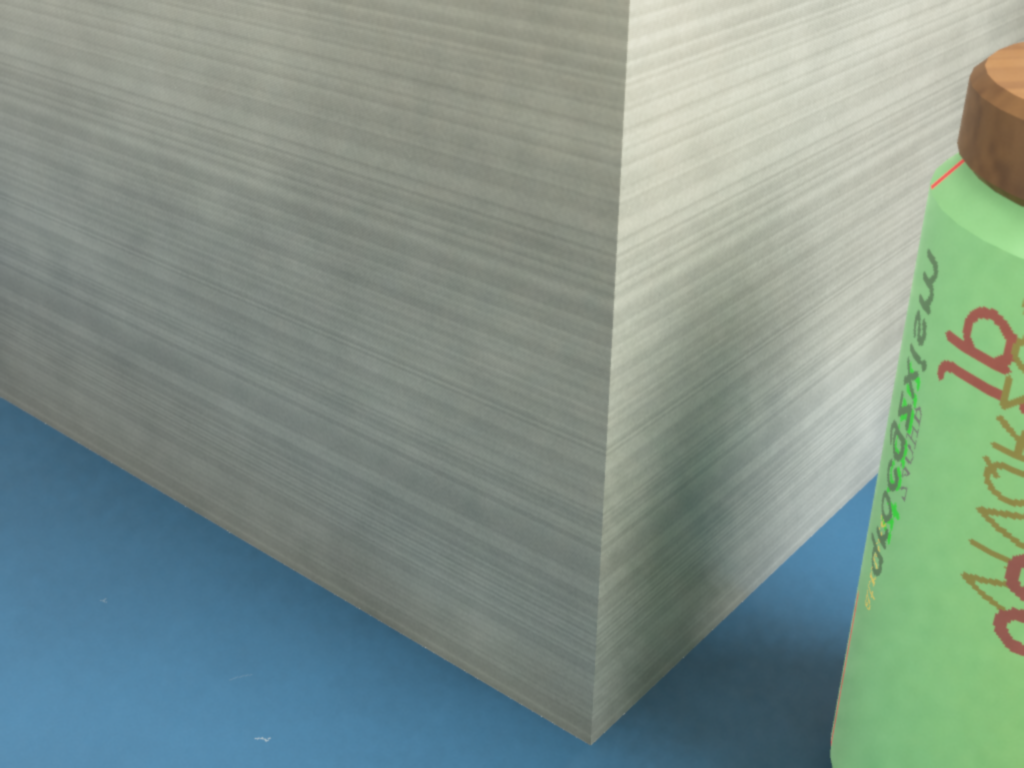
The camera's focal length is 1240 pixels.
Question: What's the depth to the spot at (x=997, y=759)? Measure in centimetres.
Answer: ~21.4 centimeters

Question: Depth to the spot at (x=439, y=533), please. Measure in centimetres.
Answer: ~28.1 centimeters

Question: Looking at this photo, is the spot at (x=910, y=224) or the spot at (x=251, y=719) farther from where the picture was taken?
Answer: the spot at (x=910, y=224)

